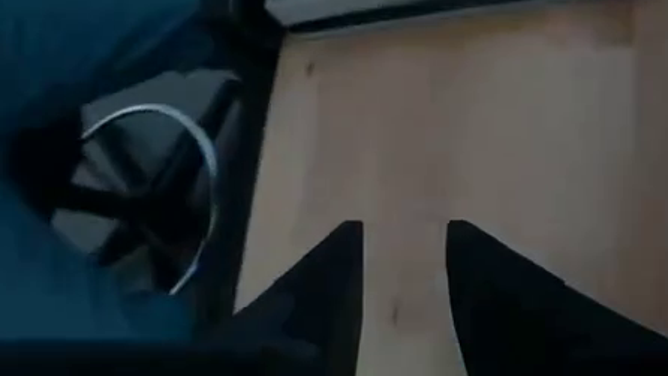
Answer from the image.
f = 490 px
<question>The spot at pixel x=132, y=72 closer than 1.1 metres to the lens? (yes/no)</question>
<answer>yes</answer>
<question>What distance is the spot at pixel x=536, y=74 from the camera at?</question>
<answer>0.251 metres</answer>
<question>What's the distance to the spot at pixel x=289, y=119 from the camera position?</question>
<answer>0.306 metres</answer>
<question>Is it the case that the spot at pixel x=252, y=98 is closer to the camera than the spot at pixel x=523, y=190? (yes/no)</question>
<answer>no</answer>
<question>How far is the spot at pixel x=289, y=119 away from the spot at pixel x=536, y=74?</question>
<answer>0.147 metres</answer>
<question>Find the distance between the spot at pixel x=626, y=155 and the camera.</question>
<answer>0.227 metres</answer>
